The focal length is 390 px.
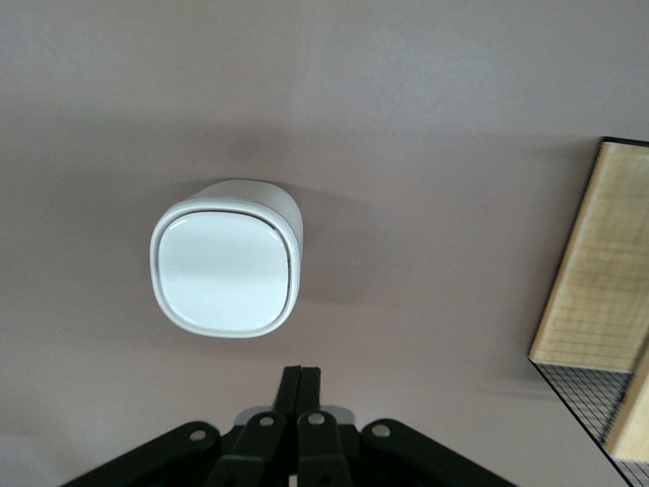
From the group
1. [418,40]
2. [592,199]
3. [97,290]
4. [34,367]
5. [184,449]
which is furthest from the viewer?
[34,367]

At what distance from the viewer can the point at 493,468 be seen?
605mm

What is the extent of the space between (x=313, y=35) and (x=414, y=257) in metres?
0.278

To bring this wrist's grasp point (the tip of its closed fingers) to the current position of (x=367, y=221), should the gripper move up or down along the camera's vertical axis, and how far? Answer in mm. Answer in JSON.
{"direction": "up", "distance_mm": 81}

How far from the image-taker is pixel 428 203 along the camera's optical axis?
466mm

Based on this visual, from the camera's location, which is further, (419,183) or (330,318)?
(330,318)

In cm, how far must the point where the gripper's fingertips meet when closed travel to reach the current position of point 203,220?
21.1

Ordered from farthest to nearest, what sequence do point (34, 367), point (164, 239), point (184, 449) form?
1. point (34, 367)
2. point (164, 239)
3. point (184, 449)

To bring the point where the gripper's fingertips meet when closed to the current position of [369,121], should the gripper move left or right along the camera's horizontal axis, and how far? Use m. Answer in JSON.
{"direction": "right", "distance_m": 0.055}

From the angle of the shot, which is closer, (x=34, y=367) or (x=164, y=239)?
(x=164, y=239)

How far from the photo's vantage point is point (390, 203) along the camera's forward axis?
0.466 meters

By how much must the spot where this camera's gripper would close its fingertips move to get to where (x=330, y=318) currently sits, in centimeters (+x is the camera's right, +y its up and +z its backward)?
(1.1, -4.4, -36.2)

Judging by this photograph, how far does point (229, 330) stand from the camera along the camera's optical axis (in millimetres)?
362

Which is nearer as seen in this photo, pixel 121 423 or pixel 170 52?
pixel 170 52

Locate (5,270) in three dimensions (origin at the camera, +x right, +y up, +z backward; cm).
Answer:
(-41.2, -3.3, -49.3)

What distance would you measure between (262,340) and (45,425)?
0.362 meters

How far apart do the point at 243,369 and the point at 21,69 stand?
439 mm

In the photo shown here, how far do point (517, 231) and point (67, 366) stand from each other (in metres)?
0.629

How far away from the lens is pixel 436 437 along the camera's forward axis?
0.585 meters

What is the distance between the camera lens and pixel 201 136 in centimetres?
44.0

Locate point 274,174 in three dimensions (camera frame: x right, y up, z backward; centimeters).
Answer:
(-6.4, 8.2, -45.4)

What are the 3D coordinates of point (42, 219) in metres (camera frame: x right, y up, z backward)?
(-0.350, 0.030, -0.472)

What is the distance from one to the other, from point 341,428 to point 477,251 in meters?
0.422

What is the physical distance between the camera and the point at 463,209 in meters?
0.469

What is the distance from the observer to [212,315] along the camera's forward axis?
0.356 m

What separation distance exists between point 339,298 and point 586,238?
0.307 m

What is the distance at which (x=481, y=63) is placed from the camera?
41.6 cm
